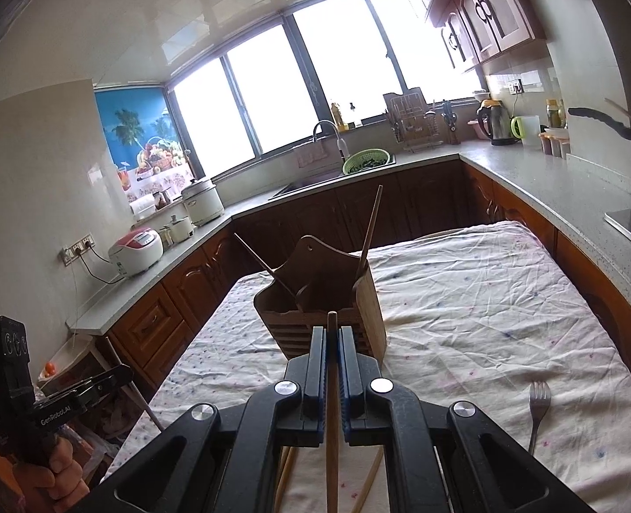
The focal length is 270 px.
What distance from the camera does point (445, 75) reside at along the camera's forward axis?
5.029 ft

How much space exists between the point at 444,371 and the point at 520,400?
0.11m

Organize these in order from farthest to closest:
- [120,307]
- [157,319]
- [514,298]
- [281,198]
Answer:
[281,198] > [157,319] > [120,307] > [514,298]

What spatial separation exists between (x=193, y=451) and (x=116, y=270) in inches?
69.60

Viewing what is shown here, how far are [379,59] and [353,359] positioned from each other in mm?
2239

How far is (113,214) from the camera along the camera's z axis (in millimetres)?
1399

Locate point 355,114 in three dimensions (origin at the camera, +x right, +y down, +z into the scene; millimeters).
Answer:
(282, -1038, 1773)

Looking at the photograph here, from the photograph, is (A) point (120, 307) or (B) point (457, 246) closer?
(B) point (457, 246)

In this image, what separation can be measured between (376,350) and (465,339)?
0.13 metres

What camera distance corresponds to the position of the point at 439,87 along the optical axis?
1598 millimetres

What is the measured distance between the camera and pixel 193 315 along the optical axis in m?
1.28

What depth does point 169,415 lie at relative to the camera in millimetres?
369

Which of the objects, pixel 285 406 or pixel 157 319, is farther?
pixel 157 319

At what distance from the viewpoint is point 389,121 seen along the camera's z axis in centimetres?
156.3

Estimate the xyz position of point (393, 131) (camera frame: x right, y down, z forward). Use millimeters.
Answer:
(490, -803, 1543)

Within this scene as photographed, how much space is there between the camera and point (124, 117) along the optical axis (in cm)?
158.7

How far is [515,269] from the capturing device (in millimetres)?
390

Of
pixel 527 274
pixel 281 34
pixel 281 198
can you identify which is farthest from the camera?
pixel 281 34

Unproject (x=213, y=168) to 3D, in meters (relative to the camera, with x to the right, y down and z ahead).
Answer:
(-1.004, -0.859, 2.412)

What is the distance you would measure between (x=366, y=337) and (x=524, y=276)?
312mm

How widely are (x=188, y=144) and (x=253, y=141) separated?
0.72 meters

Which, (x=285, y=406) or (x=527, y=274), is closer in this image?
(x=285, y=406)

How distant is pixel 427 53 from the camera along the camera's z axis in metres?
1.50
